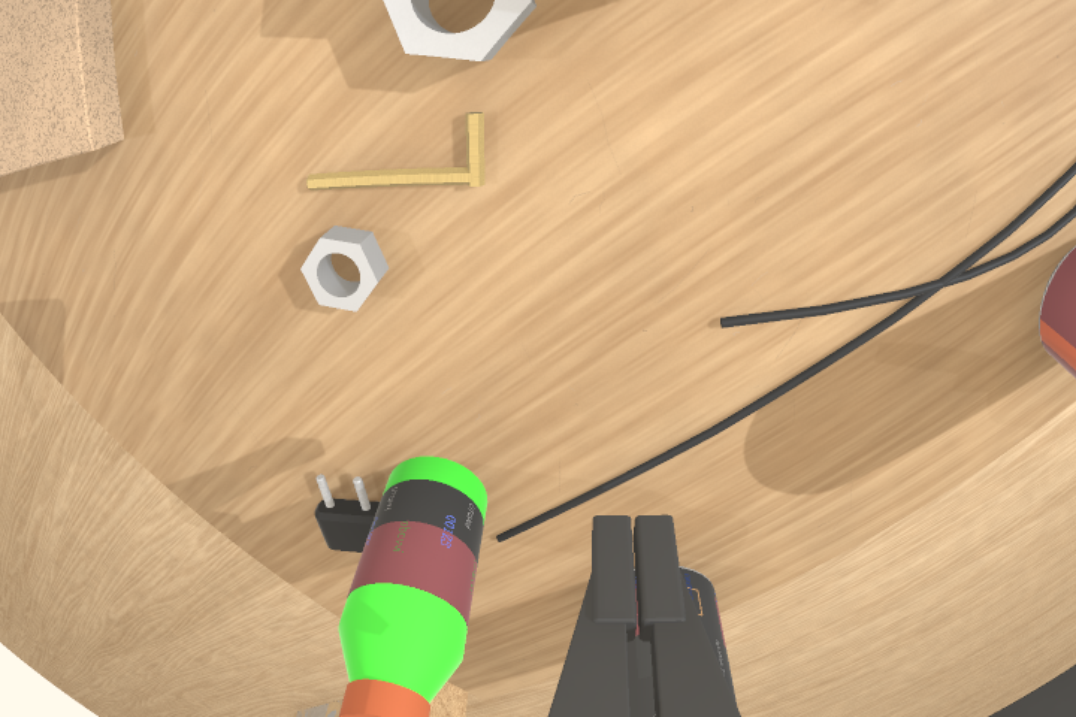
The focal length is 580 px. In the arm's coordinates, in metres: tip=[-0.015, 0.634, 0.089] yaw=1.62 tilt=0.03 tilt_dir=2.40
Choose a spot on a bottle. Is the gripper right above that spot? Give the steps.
Bottle: at (413, 590)
Spot straight below the gripper: (611, 319)
Offset right in the image ≈ -0.069 m
Offset up in the image ≈ -0.069 m
Image right, in the arm's axes = (cos(yaw), sin(yaw)) = (cos(1.62), sin(1.62)) = (-0.049, 0.999)
Image up, in the arm's axes = (-sin(yaw), cos(yaw)) = (-0.999, -0.049)
Move = offset right × image right + offset up × image up = -0.069 × (-0.049, 0.999) + (-0.069) × (-0.999, -0.049) = (0.072, -0.066) m
New position = tip + move = (-0.015, 0.634) + (0.072, -0.066) = (0.057, 0.568) m
Length of the move = √(0.072² + (-0.066)²) = 0.098 m
Lined up (within 0.02 m)? 0.098 ≥ 0.02, so no
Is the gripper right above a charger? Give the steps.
Charger: at (345, 517)
Spot straight below the gripper: (611, 319)
Offset right in the image ≈ -0.121 m
Offset up in the image ≈ -0.095 m
Image right, in the arm's axes = (cos(yaw), sin(yaw)) = (cos(1.62), sin(1.62)) = (-0.049, 0.999)
Image up, in the arm's axes = (-sin(yaw), cos(yaw)) = (-0.999, -0.049)
Move = offset right × image right + offset up × image up = -0.121 × (-0.049, 0.999) + (-0.095) × (-0.999, -0.049) = (0.101, -0.116) m
New position = tip + move = (-0.015, 0.634) + (0.101, -0.116) = (0.086, 0.518) m
Length of the move = √(0.101² + (-0.116)²) = 0.154 m
Lined up (within 0.02 m)? 0.154 ≥ 0.02, so no
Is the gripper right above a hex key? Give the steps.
Hex key: at (416, 175)
Spot straight below the gripper: (611, 319)
Offset right in the image ≈ -0.065 m
Offset up in the image ≈ 0.055 m
Image right, in the arm's axes = (cos(yaw), sin(yaw)) = (cos(1.62), sin(1.62)) = (-0.049, 0.999)
Image up, in the arm's axes = (-sin(yaw), cos(yaw)) = (-0.999, -0.049)
Move = offset right × image right + offset up × image up = -0.065 × (-0.049, 0.999) + 0.055 × (-0.999, -0.049) = (-0.052, -0.068) m
New position = tip + move = (-0.015, 0.634) + (-0.052, -0.068) = (-0.067, 0.566) m
Length of the move = √((-0.052)² + (-0.068)²) = 0.086 m
Lined up (within 0.02 m)? 0.086 ≥ 0.02, so no
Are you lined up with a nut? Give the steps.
Nut: at (331, 280)
Spot straight below the gripper: (611, 319)
Offset right in the image ≈ -0.102 m
Offset up in the image ≈ 0.019 m
Image right, in the arm's axes = (cos(yaw), sin(yaw)) = (cos(1.62), sin(1.62)) = (-0.049, 0.999)
Image up, in the arm's axes = (-sin(yaw), cos(yaw)) = (-0.999, -0.049)
Move = offset right × image right + offset up × image up = -0.102 × (-0.049, 0.999) + 0.019 × (-0.999, -0.049) = (-0.014, -0.103) m
New position = tip + move = (-0.015, 0.634) + (-0.014, -0.103) = (-0.029, 0.531) m
Length of the move = √((-0.014)² + (-0.103)²) = 0.104 m
Lined up (within 0.02 m)? 0.104 ≥ 0.02, so no
